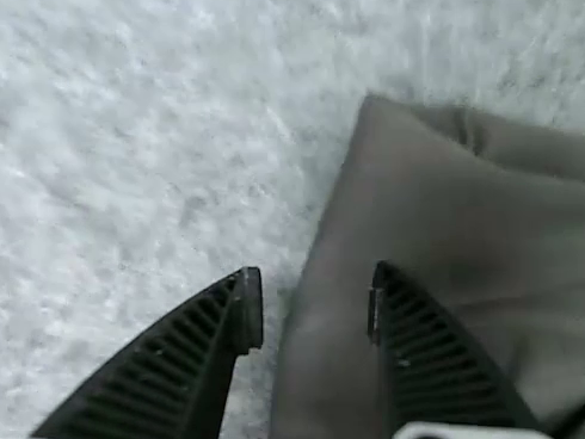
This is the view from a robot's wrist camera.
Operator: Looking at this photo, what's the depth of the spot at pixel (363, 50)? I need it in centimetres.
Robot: 13 centimetres.
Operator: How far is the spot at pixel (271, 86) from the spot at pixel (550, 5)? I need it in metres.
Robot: 0.07 metres.
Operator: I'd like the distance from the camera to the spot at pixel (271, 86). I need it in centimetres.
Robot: 13 centimetres.
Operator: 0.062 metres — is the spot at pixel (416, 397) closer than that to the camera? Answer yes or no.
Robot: No.
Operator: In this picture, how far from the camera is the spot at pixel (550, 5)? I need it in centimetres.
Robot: 13 centimetres.
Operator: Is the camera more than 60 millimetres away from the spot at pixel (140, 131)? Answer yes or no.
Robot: Yes.
